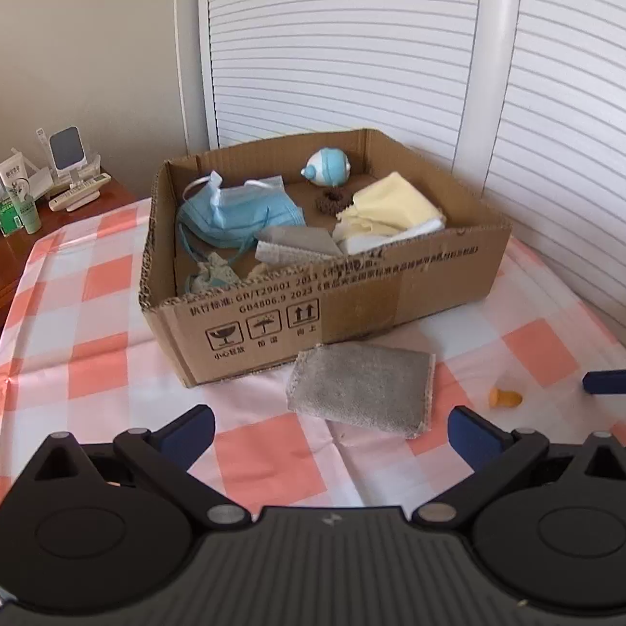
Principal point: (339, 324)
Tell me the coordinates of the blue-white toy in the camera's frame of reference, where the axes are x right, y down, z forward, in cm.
(-0.4, -17.0, 36.8)
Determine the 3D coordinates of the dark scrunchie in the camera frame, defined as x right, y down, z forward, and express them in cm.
(0.2, -13.1, 36.8)
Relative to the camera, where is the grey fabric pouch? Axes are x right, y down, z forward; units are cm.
(1.9, 3.9, 21.8)
